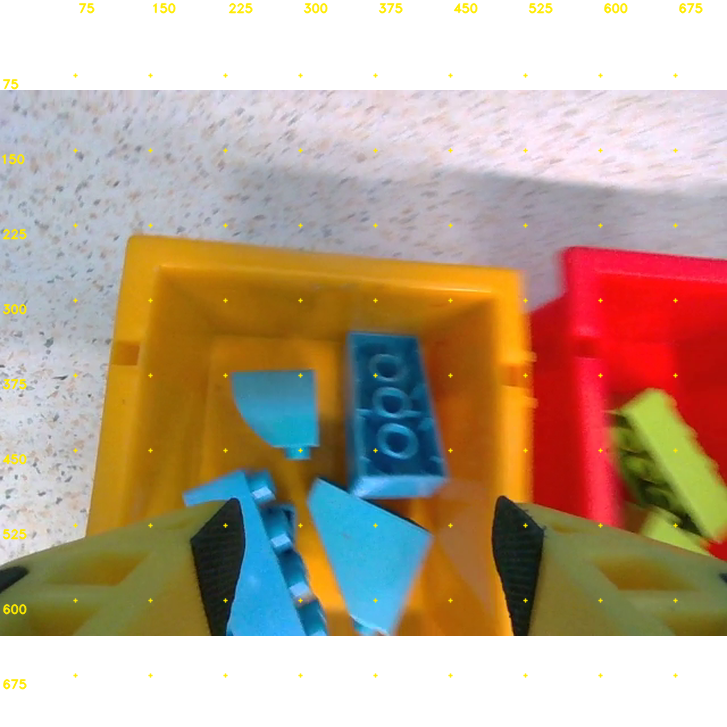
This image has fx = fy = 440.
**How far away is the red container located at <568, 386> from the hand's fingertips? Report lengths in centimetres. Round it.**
9 cm

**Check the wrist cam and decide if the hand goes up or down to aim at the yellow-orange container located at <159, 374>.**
up

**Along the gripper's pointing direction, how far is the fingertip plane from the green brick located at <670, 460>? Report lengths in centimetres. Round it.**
8 cm

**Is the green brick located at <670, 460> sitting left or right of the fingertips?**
right

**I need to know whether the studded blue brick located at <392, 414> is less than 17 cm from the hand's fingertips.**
yes

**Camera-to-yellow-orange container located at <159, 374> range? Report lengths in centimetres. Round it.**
13 cm

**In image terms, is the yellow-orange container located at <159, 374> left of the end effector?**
yes

